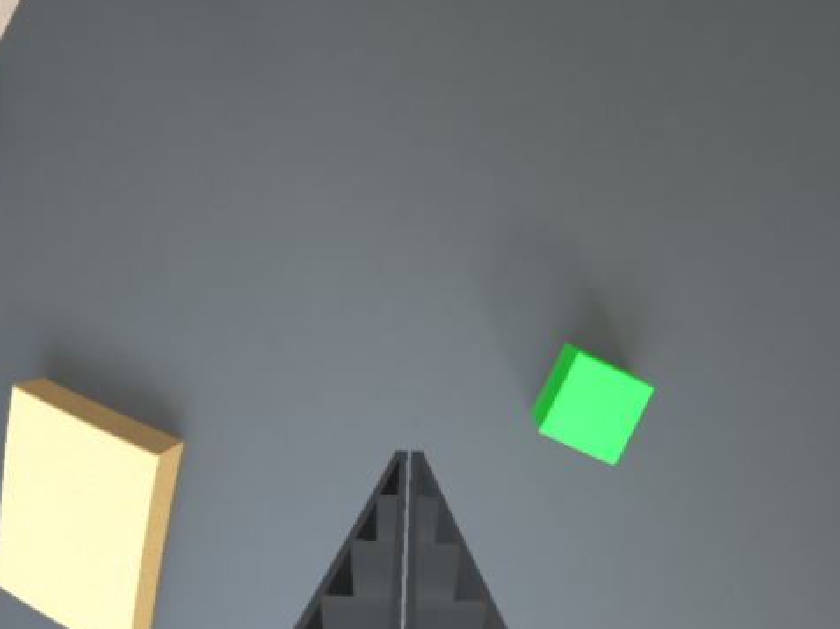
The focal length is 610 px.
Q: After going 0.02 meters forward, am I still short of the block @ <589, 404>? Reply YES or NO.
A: YES
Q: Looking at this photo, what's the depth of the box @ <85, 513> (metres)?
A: 0.210
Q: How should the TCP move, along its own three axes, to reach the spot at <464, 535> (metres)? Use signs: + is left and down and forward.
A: [-0.020, 0.074, 0.050]
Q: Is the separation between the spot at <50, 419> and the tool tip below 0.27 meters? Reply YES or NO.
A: YES
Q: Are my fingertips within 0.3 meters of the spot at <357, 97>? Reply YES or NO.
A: YES
